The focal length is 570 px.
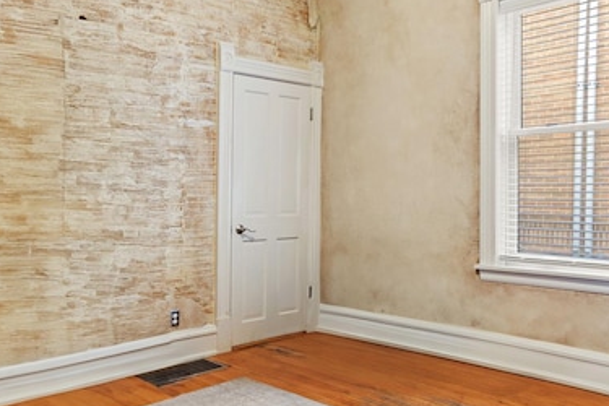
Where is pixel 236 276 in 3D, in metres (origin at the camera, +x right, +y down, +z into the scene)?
(-0.54, 0.58, 4.45)

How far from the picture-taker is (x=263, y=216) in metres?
4.63

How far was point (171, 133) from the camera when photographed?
4.07m

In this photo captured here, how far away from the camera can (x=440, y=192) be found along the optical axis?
418cm

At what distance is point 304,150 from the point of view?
4942mm

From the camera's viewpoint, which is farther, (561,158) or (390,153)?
(390,153)

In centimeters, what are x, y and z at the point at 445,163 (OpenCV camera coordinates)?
(103, -29, 415)

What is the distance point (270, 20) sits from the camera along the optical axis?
4.70 meters

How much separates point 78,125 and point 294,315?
236 centimetres

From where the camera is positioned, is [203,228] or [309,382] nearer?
[309,382]

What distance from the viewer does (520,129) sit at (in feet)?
12.4

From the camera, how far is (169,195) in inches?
160

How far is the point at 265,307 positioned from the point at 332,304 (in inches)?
25.1

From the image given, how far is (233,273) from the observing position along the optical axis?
4423 millimetres

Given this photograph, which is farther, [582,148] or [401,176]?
[401,176]

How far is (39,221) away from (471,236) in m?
2.84

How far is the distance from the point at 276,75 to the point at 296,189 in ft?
3.15

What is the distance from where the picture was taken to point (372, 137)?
465cm

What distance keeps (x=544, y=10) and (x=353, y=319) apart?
8.89 feet

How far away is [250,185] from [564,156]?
90.3 inches

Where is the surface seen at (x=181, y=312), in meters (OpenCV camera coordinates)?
(-0.90, 0.80, 4.12)
